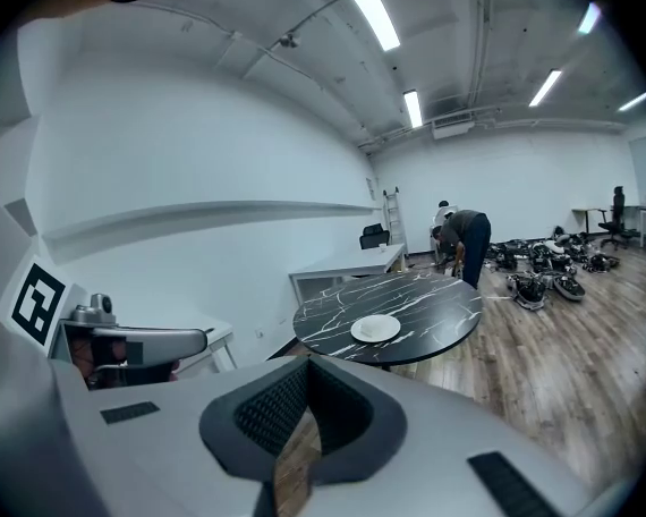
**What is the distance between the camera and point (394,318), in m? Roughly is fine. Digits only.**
0.6

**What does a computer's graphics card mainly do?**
It renders images for the display.

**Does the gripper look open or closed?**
I can't clearly make out gripper jaws in this view, so I can't say whether it's open or closed.

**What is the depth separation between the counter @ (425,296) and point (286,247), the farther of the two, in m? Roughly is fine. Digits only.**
1.1

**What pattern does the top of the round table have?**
It has a dark marble-like pattern with thin white veins.

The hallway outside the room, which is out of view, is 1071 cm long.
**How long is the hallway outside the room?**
The hallway is 1071 cm long.

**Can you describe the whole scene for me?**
This is a wide, fisheye view of a white-walled room with a wood-look floor and bright ceiling lights. A round table stands in the middle, with white furniture and a ladder near the left wall. A person is bending over behind the table, and a lot of dark equipment is spread over the floor on the right.

